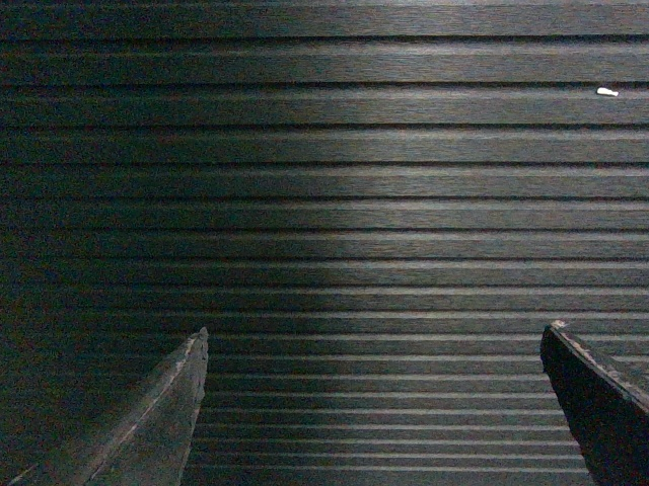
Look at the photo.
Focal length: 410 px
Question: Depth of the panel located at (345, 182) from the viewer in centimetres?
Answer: 25.8

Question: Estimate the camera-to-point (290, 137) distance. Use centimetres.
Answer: 24.6

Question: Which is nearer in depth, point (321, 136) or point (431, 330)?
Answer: point (321, 136)

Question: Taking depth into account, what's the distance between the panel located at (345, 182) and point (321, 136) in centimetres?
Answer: 3.2

